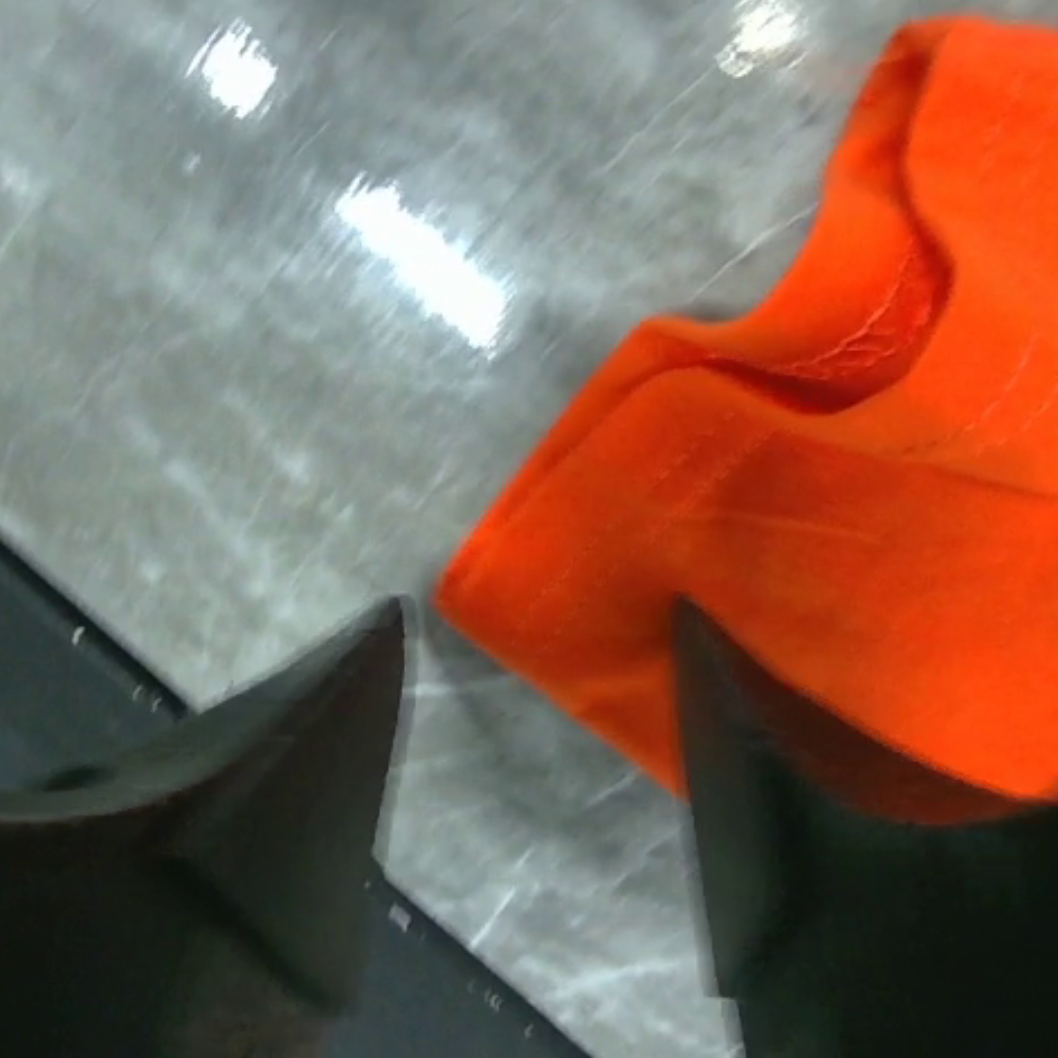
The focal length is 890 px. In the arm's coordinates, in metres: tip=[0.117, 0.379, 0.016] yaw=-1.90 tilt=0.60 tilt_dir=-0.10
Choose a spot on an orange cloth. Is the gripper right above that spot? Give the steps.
Orange cloth: pixel (958, 484)
Where the gripper would land: (539, 617)
Gap right in the image ≈ 0.065 m
Gap up in the image ≈ 0.026 m
Image right, in the arm's axes = (cos(yaw), sin(yaw)) = (cos(-1.90), sin(-1.90)) = (-0.323, -0.946)
Image up, in the arm's axes = (-sin(yaw), cos(yaw)) = (0.946, -0.323)
Move = gap right · image right + gap up · image up = 0.065 · (-0.323, -0.946) + 0.026 · (0.946, -0.323) = (0.004, -0.070) m
Goal = tip + move = (0.117, 0.379) + (0.004, -0.070) = (0.121, 0.309) m
Distance to move = √(0.004² + (-0.070)²) = 0.070 m
Lined up (within 0.02 m)? 0.070 ≥ 0.02, so no
